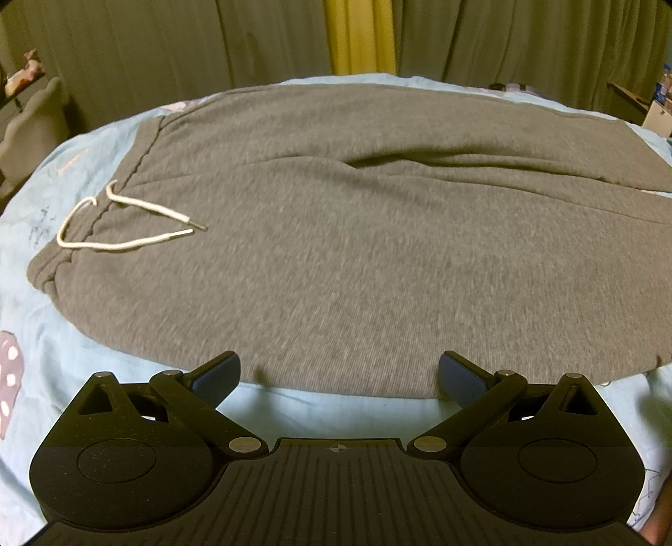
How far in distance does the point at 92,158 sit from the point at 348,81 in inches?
18.66

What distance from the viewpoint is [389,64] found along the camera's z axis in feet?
2.962

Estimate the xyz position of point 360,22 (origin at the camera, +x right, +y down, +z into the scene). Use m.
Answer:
(0.071, -0.874, 0.772)

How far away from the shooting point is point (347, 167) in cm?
26.7

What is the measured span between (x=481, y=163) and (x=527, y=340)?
17.8 cm

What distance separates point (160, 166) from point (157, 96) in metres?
1.067

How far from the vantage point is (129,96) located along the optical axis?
36.46 inches

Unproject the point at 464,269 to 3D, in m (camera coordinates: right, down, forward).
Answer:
(0.086, -0.010, 0.203)

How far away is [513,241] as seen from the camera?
219 mm

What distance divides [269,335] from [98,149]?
20.28 inches

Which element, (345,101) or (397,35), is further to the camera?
(397,35)

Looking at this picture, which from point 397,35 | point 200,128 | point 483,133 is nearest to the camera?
point 483,133

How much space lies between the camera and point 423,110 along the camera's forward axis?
338mm

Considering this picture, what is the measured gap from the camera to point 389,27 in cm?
78.7

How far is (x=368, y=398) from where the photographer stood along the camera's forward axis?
166mm

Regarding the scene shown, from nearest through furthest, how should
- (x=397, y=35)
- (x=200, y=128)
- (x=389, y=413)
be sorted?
(x=389, y=413) < (x=200, y=128) < (x=397, y=35)

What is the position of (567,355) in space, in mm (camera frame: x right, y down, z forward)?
(150, 46, 162)

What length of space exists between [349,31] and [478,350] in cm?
109.5

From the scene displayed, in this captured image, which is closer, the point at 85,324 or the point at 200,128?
the point at 85,324

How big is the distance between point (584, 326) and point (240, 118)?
0.439m

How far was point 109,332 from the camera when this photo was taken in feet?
0.624

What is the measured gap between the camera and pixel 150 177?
28.8 centimetres

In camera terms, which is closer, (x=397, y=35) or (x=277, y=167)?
(x=277, y=167)
